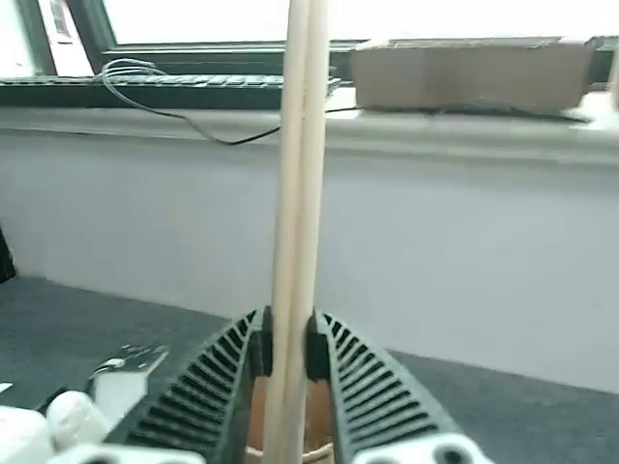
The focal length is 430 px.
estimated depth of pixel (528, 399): 0.427 meters.
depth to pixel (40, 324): 0.566 meters.
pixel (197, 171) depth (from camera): 0.507 meters.
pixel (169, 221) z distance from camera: 0.552 meters.
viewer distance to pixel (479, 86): 0.375 meters.
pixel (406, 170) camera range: 0.412 meters.
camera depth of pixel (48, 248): 0.654 meters.
